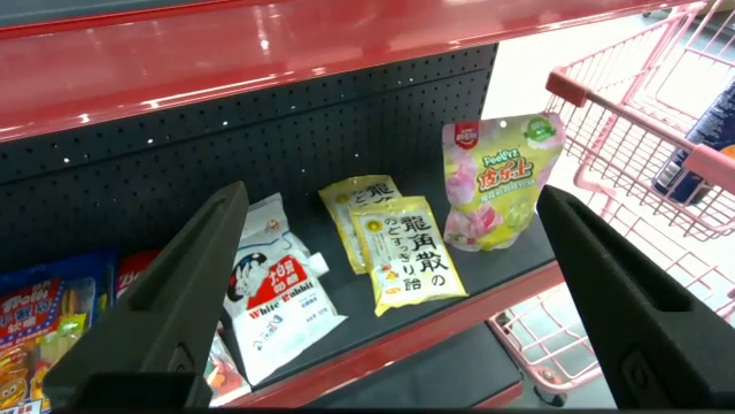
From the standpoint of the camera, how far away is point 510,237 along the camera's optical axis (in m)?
0.588

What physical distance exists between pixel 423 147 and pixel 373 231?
22.4 centimetres

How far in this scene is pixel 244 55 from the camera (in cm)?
17.2

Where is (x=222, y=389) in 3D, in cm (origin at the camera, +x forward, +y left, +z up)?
(43.9, 17.1, -20.6)

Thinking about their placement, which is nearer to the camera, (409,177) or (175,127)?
(175,127)

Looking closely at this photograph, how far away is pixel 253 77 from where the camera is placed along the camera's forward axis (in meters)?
0.176

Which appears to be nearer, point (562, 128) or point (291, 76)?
point (291, 76)

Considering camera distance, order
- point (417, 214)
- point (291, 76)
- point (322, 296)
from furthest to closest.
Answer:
point (417, 214), point (322, 296), point (291, 76)

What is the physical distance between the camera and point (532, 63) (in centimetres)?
70.4

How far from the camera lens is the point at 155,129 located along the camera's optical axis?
1.633 feet

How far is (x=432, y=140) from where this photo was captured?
2.342ft

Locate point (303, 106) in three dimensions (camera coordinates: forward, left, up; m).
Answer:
(0.566, 0.098, 0.159)

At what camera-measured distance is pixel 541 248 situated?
0.600 m

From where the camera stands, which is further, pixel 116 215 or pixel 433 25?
pixel 116 215

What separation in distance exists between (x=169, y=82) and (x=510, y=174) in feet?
1.511

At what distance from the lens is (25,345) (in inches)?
17.46

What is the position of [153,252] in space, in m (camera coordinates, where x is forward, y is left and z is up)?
(0.574, 0.329, -0.060)

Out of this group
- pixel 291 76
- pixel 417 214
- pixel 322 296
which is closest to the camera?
pixel 291 76

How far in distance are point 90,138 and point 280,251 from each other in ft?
0.908

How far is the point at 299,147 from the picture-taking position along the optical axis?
60.5 cm

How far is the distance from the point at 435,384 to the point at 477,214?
0.475 m

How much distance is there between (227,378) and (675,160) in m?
0.617

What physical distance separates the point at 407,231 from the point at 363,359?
19.7cm
